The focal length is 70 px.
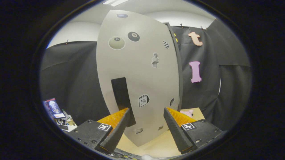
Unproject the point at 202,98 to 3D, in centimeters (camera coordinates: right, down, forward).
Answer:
(78.4, 27.5, 70.4)

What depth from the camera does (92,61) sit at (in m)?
0.893

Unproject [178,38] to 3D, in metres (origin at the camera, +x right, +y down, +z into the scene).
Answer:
(0.442, -0.644, 0.705)

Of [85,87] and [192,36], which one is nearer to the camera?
[192,36]

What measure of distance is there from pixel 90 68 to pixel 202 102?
1.764m

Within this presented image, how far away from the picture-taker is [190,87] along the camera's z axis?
757 mm

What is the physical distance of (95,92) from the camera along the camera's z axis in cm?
90.9

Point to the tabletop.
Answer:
[156, 146]

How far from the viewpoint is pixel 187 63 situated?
0.732 m

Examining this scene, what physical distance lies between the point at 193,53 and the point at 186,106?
2.656 feet

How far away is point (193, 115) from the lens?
1.871ft

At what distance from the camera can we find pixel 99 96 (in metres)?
0.961

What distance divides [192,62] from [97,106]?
5.058 feet

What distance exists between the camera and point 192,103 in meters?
0.767

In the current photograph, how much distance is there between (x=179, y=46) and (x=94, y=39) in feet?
4.715

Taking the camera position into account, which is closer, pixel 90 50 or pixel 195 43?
pixel 195 43

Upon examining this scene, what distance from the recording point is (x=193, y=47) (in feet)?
2.141

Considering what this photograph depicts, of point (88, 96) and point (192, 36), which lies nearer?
point (192, 36)
